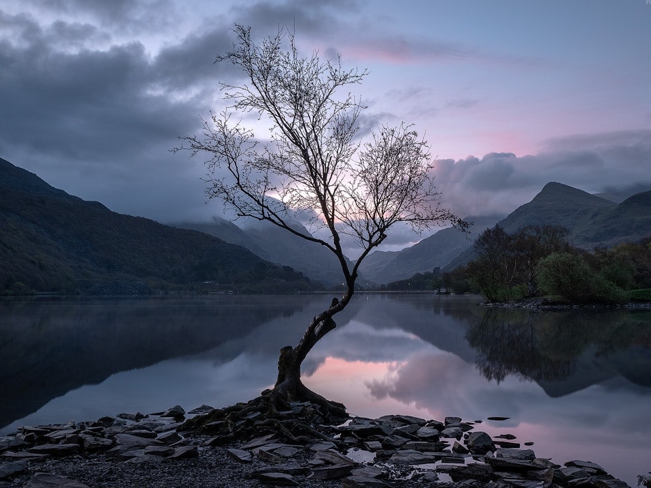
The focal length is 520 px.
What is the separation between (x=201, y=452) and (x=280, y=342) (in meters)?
25.1

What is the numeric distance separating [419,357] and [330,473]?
68.6ft

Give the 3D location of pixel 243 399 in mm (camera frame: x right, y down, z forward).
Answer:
(-2974, 5669, 19175)

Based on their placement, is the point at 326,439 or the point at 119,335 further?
the point at 119,335

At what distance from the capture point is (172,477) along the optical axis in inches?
390

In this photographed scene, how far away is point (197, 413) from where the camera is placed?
1684cm

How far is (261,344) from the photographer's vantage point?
1428 inches

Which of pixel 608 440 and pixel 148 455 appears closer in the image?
pixel 148 455

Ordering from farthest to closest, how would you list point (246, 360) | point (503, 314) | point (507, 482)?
point (503, 314), point (246, 360), point (507, 482)

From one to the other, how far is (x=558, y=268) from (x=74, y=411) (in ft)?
247

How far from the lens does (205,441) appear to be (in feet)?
42.6

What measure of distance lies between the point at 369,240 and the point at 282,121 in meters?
5.24

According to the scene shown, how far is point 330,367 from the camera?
1072 inches

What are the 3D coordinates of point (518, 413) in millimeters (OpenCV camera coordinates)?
(6083, 5328, 16343)

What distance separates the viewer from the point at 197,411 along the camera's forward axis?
1697cm

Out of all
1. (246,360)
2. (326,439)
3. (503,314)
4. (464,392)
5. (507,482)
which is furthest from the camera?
(503,314)

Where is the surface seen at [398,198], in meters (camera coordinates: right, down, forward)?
(2.61, -1.63, 18.60)

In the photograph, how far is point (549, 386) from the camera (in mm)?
20758

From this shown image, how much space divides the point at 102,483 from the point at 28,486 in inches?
47.0

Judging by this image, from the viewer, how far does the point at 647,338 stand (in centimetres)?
3642

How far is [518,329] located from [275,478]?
4010cm

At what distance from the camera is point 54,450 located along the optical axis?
11.6 metres

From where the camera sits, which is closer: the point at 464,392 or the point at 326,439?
the point at 326,439
